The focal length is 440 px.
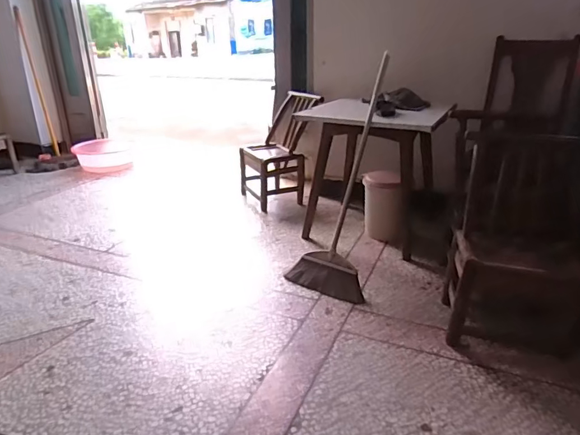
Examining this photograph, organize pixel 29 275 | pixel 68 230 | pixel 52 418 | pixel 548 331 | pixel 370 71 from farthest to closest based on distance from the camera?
pixel 370 71
pixel 68 230
pixel 29 275
pixel 548 331
pixel 52 418

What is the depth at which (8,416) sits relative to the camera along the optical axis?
1209 millimetres

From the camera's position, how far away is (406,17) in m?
2.561

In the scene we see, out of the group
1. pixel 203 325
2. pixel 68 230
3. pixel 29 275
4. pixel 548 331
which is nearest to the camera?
pixel 548 331

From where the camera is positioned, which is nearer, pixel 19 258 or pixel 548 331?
pixel 548 331

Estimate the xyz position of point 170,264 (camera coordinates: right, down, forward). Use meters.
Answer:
(-0.581, 0.228, 2.161)

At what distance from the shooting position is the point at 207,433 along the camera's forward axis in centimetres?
114.9

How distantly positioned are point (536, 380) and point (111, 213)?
2342 mm

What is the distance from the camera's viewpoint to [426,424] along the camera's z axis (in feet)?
3.842

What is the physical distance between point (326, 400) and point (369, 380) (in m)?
0.151

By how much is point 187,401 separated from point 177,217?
161.0 centimetres

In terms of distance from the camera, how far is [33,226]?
95.67 inches

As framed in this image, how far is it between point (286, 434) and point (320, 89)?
2114mm

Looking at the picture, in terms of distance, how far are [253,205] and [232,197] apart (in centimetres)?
27.9

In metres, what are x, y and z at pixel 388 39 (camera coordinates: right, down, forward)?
(0.579, -1.051, 2.623)

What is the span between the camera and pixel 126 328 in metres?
1.574

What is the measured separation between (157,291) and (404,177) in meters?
1.177

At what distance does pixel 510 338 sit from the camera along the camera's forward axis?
4.841 feet

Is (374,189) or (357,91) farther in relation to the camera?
(357,91)

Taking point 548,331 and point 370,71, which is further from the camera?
point 370,71

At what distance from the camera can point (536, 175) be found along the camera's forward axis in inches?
62.31

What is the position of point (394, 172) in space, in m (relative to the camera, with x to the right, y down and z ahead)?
(0.476, -0.202, 2.017)

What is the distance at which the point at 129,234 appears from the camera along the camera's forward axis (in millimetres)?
2518
